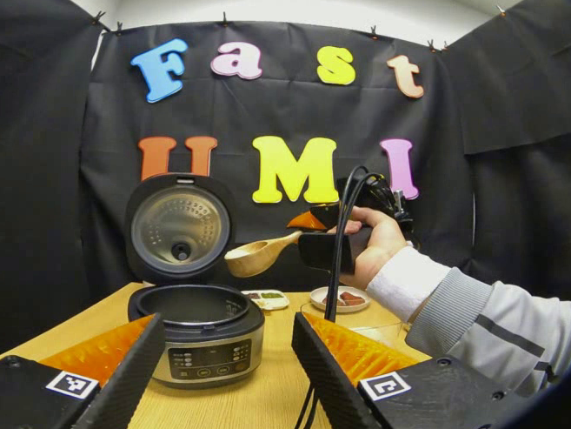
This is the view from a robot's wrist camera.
The camera is separated from the point at (269, 228) by 1022 mm.
The point at (236, 120) is more remote from the camera than the rice cooker at (196, 326) by 670 mm.
The range from the camera to the point at (148, 25) is 945 mm.
The camera is separated from the point at (32, 227) by 651 mm.
The depth of the point at (302, 119) is 1037 mm.
Looking through the camera, the point at (143, 39) is about 934 mm away.
